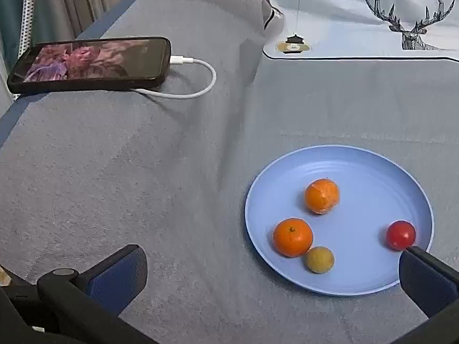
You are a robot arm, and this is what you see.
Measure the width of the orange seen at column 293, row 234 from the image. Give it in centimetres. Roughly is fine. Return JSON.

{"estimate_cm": 4}

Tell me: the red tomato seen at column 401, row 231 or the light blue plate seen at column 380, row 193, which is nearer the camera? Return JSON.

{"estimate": "red tomato"}

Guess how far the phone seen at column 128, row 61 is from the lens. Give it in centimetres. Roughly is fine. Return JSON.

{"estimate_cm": 34}

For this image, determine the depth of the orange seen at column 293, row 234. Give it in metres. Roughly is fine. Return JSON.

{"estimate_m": 0.37}

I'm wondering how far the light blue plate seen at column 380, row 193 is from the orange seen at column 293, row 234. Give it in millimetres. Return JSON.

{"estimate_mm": 126}

